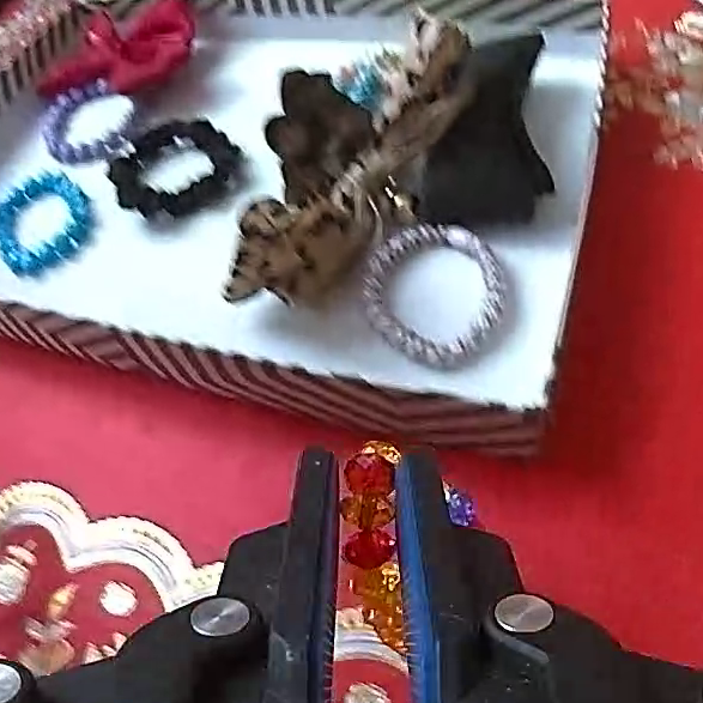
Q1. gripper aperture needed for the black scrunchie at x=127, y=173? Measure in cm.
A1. approximately 6.1cm

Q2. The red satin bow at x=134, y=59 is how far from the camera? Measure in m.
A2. approximately 0.388m

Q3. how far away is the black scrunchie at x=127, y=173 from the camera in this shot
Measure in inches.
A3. approximately 13.4in

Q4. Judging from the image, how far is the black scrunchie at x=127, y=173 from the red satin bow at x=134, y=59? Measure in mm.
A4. approximately 89mm

